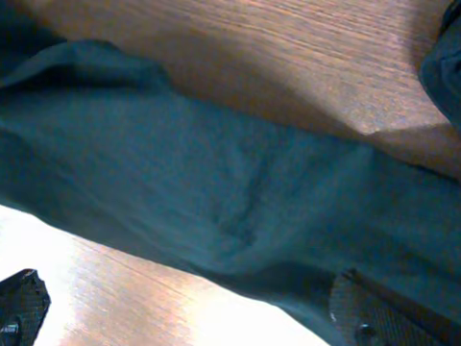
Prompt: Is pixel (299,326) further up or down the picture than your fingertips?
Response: Down.

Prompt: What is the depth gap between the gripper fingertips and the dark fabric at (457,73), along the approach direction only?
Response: About 15.1 cm.

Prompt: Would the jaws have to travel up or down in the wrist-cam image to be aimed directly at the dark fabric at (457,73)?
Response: Up.

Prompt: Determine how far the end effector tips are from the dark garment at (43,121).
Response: About 25.1 cm.

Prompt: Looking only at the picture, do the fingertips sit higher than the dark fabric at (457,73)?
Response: No.

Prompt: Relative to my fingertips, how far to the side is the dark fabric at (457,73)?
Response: 18.5 cm right.

